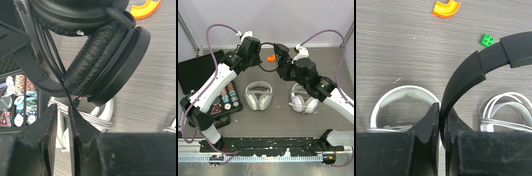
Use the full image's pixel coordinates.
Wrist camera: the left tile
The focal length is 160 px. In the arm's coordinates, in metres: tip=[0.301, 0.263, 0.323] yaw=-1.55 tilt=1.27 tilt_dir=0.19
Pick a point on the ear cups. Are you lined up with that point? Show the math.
Ear cups: pixel (109, 55)
Going straight down, the gripper lands at: (122, 133)
Offset right in the picture ~ 0.057 m (measured in the arm's xy plane; from this camera angle, the point appears left of the landing spot)
Offset up in the picture ~ 0.015 m
Picture right, in the arm's axes = (cos(yaw), sin(yaw)) = (cos(-1.55), sin(-1.55)) = (0.021, -1.000)
Picture up, in the arm's axes = (-sin(yaw), cos(yaw)) = (1.000, 0.021)
Move = offset right * picture right + offset up * picture up = 0.057 * (0.021, -1.000) + 0.015 * (1.000, 0.021) = (0.016, -0.057) m
Target = tip + move = (0.301, 0.263) + (0.016, -0.057) = (0.317, 0.206) m
Length of the move = sqrt(0.016**2 + (-0.057)**2) = 0.059 m
Lined up (within 0.02 m)? 0.059 >= 0.02, so no
